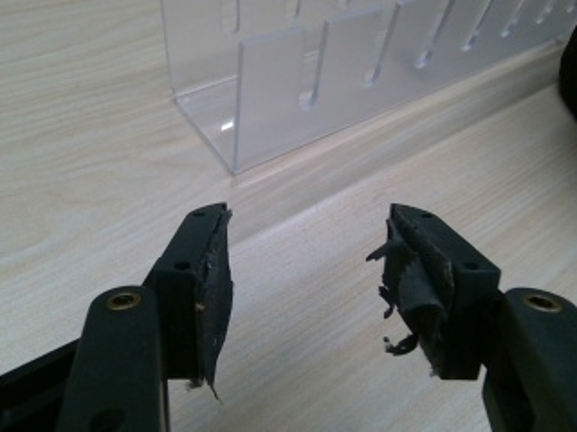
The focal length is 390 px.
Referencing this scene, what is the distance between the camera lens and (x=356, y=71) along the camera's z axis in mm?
183

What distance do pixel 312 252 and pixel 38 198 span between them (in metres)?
0.121

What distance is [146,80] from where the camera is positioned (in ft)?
0.725

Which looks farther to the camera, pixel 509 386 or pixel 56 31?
pixel 56 31

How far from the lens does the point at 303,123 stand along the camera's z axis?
191 millimetres

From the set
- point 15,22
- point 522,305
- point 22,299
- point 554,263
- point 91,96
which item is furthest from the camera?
point 15,22

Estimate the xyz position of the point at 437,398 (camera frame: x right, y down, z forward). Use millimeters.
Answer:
(53, 66, 142)

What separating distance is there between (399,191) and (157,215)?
0.117 metres

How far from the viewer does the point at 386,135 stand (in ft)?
0.725

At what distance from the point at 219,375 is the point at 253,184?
0.290ft

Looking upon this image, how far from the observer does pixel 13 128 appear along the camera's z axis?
187 mm

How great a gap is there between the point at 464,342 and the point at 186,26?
7.12 inches

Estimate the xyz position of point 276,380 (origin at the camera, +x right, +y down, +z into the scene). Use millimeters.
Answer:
(-4, 58, 137)

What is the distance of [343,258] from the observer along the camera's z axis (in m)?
0.171

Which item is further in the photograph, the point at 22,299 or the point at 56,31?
the point at 56,31

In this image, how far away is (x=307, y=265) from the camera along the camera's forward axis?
16.6 centimetres

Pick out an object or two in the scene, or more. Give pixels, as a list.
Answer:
- clear slotted rack (318, 81)

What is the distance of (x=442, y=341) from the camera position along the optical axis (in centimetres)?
7.9
